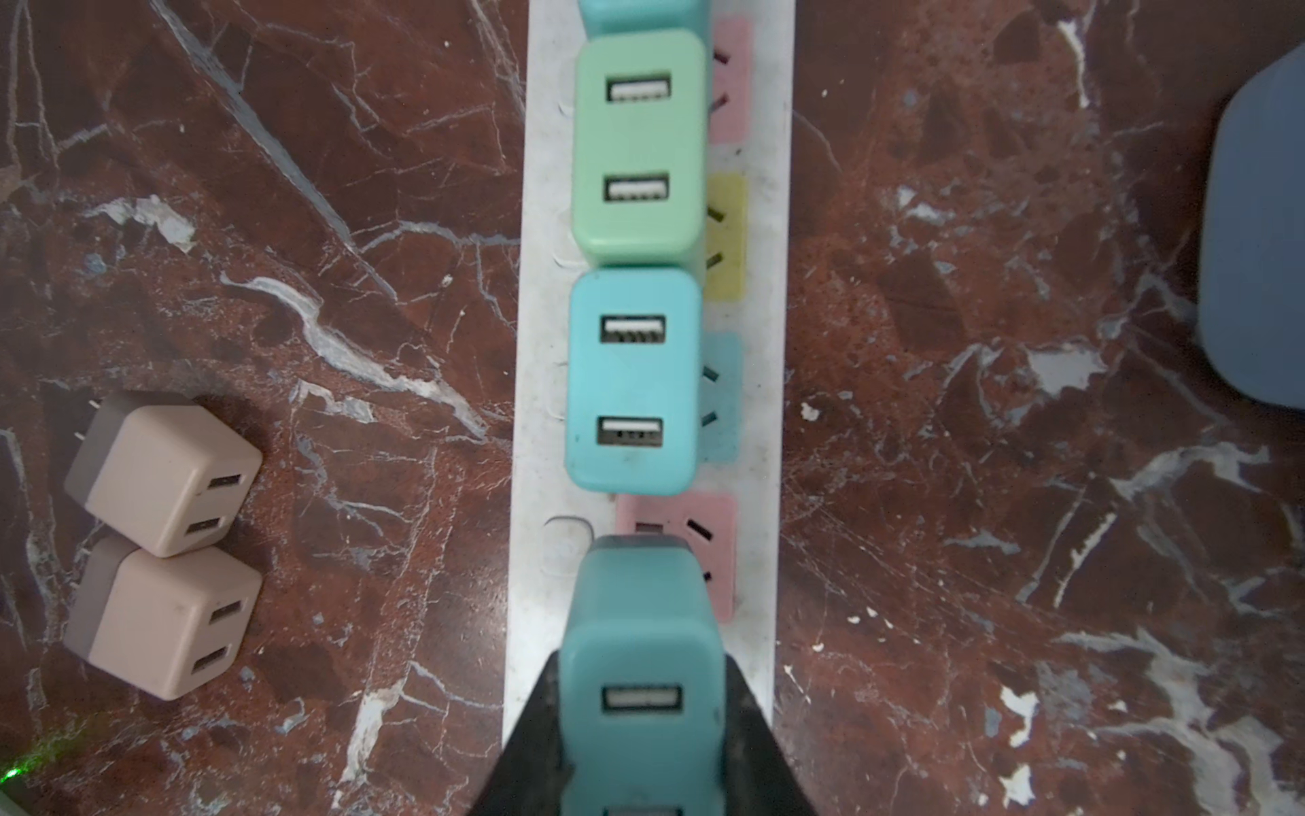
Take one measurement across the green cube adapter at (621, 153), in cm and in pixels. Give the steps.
True size ≈ 2.5 cm
Edge pixels: (574, 152), (705, 155)
Size in the image = sqrt((705 - 574)^2 + (155 - 152)^2) = 131 px
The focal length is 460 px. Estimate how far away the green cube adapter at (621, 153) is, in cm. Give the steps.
Depth = focal length * true size / size in the image = 460 * 2.5 / 131 = 8.8 cm
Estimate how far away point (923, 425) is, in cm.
15.1
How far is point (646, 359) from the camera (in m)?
0.09
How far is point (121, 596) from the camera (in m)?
0.16
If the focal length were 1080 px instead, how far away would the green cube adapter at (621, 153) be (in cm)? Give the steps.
Depth = focal length * true size / size in the image = 1080 * 2.5 / 131 = 20.6 cm
